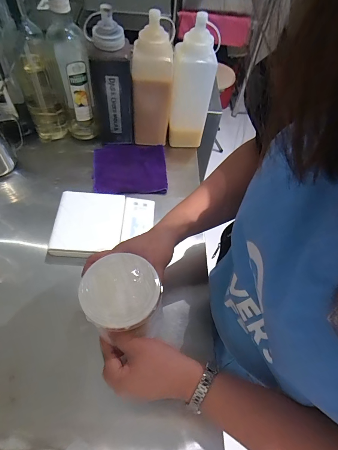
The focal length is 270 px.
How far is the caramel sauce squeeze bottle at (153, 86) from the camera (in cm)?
55.0
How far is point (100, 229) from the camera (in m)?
0.488
